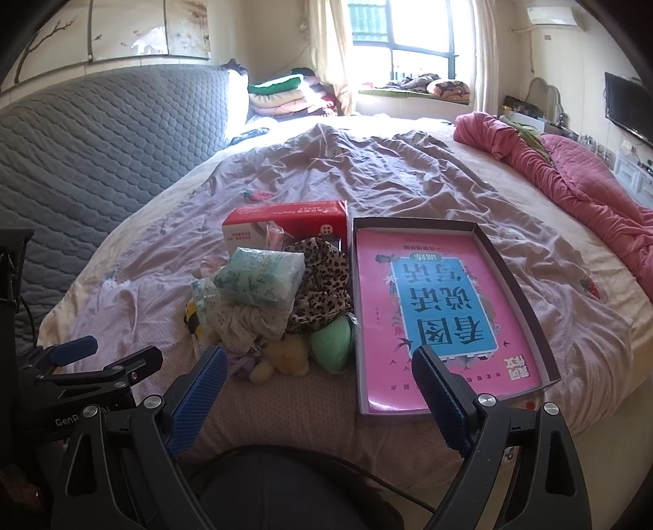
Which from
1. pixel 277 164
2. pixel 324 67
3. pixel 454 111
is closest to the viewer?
pixel 277 164

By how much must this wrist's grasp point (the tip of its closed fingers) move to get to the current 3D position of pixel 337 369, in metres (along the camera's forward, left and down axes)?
(0.099, -0.014, 0.050)

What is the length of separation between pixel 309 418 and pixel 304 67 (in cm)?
293.4

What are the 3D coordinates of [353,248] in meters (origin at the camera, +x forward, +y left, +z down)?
(0.335, -0.042, -0.041)

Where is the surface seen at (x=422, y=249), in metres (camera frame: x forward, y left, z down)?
(0.368, -0.156, -0.046)

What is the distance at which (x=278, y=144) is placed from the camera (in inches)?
29.66

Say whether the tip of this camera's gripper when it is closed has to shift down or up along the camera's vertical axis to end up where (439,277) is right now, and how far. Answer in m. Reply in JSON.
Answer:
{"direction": "up", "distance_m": 0.039}

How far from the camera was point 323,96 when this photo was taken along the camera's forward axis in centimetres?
195.7

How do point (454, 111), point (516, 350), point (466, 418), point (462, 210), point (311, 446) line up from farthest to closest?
point (454, 111) > point (462, 210) > point (516, 350) > point (311, 446) > point (466, 418)

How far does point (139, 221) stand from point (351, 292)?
0.610 meters

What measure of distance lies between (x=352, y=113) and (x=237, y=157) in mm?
2044

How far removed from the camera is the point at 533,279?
0.300 metres

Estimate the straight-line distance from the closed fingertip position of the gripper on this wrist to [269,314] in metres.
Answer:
0.109

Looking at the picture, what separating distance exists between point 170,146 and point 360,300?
96.4 centimetres

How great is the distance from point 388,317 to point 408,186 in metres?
0.419

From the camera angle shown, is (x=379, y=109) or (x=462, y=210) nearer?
(x=462, y=210)

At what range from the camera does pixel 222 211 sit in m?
0.524

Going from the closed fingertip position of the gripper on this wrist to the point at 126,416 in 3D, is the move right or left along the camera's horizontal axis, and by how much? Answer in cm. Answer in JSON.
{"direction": "left", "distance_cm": 6.8}

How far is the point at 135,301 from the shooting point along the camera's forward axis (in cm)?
32.3

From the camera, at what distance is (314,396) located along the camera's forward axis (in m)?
0.227

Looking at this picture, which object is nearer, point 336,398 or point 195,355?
point 336,398

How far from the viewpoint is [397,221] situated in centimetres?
39.0

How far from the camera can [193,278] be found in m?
0.359

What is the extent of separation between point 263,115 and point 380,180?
60.05 inches

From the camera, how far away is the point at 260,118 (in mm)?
1445

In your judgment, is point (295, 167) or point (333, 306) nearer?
point (333, 306)

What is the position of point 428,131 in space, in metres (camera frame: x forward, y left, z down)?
(1.164, -0.607, -0.845)
